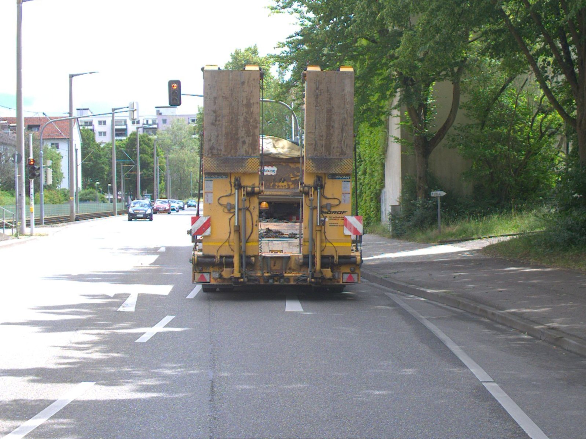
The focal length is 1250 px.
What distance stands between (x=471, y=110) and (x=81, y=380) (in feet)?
105

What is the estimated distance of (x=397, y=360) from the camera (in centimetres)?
1231

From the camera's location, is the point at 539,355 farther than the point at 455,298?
No

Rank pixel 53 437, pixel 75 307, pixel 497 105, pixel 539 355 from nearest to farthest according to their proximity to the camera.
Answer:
1. pixel 53 437
2. pixel 539 355
3. pixel 75 307
4. pixel 497 105

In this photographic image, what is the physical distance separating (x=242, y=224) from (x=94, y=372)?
281 inches

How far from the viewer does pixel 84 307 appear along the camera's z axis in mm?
17850

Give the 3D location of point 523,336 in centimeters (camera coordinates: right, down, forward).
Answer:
(267, 134, 1451)

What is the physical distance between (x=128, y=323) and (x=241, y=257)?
2.96 metres

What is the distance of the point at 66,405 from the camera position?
9.42m

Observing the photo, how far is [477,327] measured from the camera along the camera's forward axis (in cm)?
1554

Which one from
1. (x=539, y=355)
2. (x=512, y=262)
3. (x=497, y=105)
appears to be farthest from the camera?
(x=497, y=105)

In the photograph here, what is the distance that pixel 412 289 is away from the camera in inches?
825

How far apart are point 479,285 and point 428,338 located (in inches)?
258

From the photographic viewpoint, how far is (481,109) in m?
40.6

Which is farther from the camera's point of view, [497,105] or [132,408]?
[497,105]

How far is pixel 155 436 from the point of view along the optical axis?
8.19m

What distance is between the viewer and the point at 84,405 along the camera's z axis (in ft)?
31.2

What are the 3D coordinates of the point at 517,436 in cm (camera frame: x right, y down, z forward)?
(149, 143, 833)

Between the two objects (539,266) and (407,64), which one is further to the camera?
(407,64)

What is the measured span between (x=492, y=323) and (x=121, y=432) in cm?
864

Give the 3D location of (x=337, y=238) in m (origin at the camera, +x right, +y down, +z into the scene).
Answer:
(0.65, 0.27, 18.26)

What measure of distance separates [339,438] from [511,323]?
7.81 meters

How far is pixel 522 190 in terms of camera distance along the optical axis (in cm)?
3974
